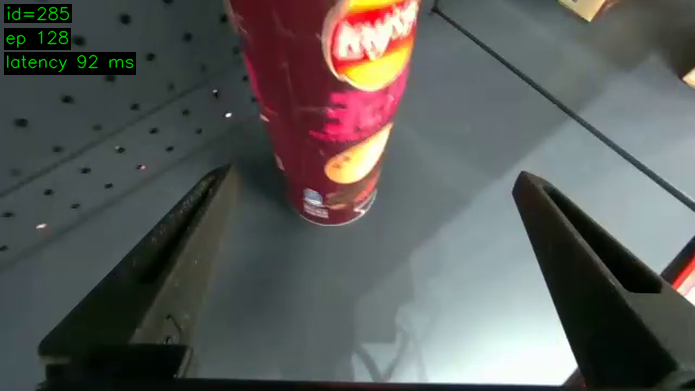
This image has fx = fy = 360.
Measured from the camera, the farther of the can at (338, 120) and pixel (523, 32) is pixel (523, 32).
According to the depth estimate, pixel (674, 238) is 23.3 cm from the camera.
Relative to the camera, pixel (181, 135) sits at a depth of 24.4 cm.
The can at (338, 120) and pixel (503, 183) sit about 15.5 cm from each other.
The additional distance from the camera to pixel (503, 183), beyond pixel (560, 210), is 13.9 cm.
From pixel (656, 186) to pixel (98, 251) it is 38.2 cm.
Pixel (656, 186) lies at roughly 24.9 cm from the camera.
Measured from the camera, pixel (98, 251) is 22.5 cm away.
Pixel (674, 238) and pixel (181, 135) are 34.0 cm apart.
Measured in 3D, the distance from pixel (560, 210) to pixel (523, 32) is 26.2 cm.
